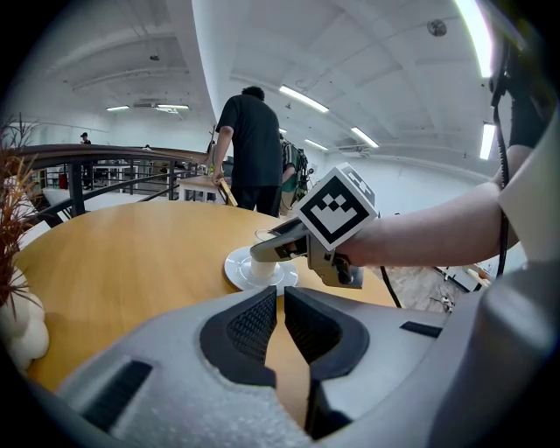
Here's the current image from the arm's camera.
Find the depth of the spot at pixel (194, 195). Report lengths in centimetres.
254.0 cm from the camera.
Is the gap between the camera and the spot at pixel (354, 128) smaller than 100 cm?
No
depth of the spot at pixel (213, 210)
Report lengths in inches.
It's 21.0 in away.
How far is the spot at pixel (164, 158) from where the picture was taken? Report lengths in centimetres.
The spot at pixel (164, 158) sits about 97.5 cm away.
